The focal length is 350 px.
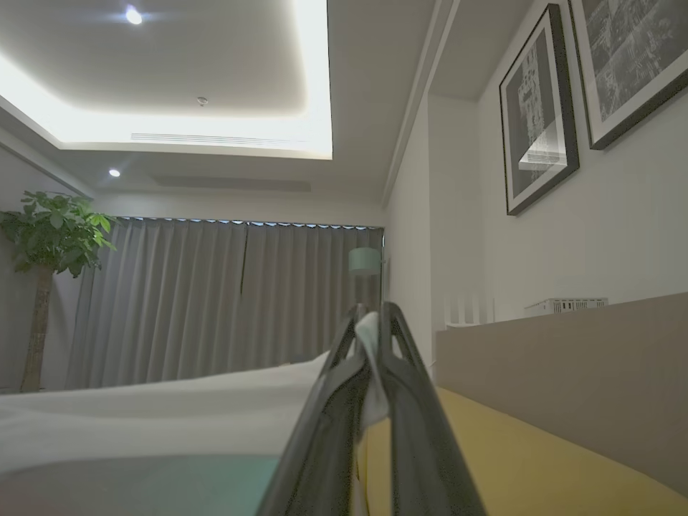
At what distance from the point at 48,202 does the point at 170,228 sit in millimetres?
1028

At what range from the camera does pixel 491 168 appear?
1.698 m

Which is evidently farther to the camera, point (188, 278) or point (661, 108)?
point (188, 278)

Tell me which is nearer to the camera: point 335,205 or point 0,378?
point 0,378

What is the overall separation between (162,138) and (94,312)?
180.6 cm

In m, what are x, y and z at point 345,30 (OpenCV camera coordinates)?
(0.009, -1.173, 1.910)

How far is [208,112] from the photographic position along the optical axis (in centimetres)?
276.6

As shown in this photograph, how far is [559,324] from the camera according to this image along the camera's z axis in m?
0.666

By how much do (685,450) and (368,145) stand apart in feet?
9.046

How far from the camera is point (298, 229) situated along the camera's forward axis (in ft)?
12.498

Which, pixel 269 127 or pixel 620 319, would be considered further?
pixel 269 127

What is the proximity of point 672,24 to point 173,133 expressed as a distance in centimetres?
316.4

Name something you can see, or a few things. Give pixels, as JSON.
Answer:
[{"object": "yellow upholstered sofa seat", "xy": [521, 459]}, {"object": "thin white cloth", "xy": [127, 408]}]

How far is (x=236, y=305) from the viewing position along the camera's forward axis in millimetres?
3562

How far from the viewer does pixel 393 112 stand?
2.482 meters

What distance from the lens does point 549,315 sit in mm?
706

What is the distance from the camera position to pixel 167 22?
6.774 feet

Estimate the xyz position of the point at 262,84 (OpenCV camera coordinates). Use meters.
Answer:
(-0.530, -1.135, 2.456)
